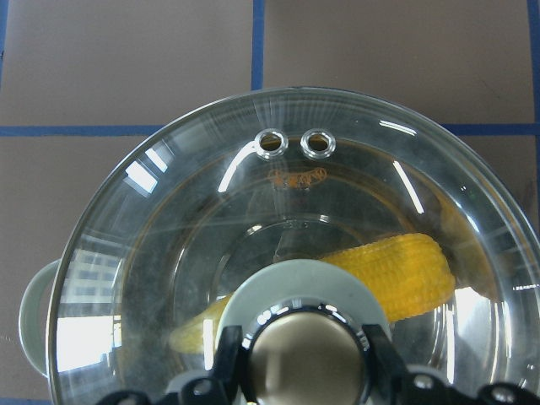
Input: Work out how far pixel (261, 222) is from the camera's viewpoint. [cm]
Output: 25.7 centimeters
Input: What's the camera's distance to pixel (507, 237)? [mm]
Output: 190 millimeters
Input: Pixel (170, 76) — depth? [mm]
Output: 350 millimeters
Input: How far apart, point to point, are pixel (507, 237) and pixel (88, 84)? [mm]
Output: 350 millimeters
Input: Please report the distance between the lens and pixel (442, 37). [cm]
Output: 33.9 centimeters
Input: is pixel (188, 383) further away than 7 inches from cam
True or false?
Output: false
